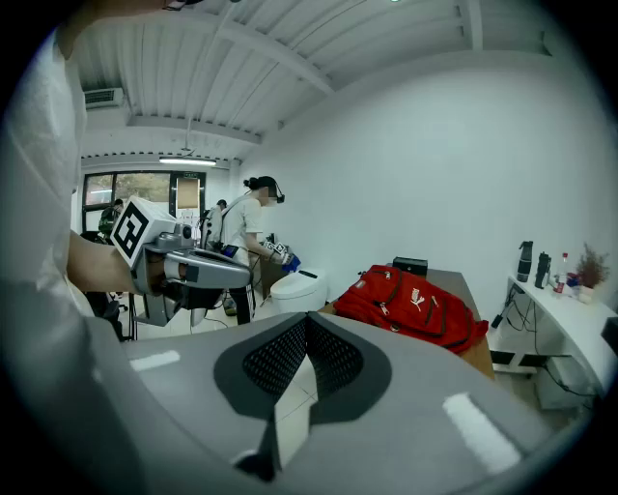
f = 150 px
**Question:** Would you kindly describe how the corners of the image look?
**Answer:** The corners are dark because of the round fisheye vignette.

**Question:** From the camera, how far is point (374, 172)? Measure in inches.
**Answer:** 44.2 in.

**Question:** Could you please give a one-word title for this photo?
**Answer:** Workspace

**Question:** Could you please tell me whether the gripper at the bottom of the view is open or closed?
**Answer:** It appears slightly open

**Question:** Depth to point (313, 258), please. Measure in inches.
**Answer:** 68.4 in.

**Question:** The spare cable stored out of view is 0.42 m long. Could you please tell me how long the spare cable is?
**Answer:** 0.42 m

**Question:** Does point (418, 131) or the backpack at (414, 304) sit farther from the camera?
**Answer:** Point (418, 131).

